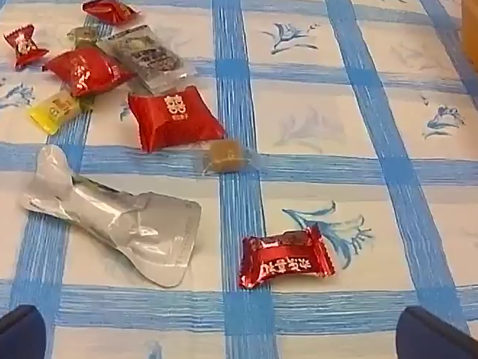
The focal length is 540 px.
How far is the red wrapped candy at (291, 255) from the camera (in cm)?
31.6
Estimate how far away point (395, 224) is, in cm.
34.5
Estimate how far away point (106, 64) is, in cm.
39.3
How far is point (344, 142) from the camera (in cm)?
39.7
